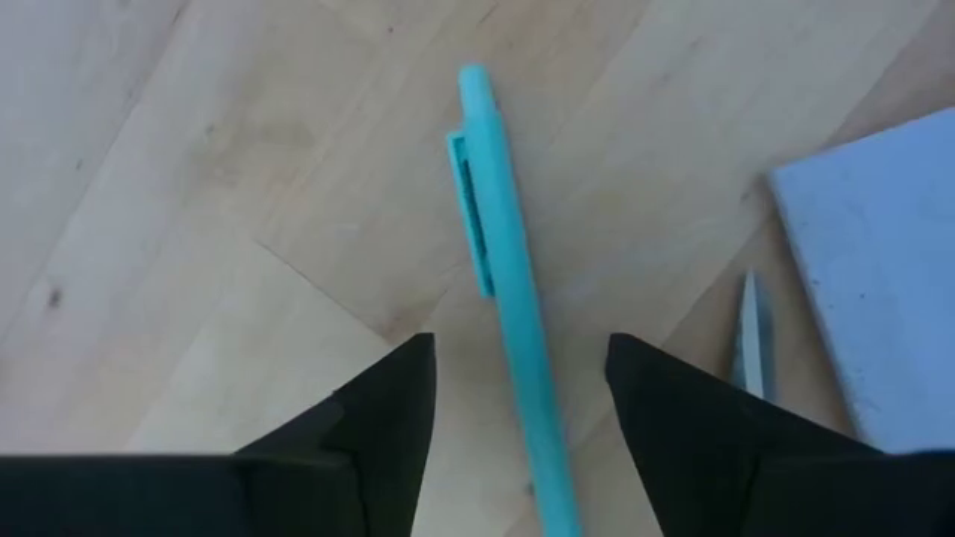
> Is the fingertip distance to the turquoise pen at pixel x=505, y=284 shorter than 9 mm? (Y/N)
N.
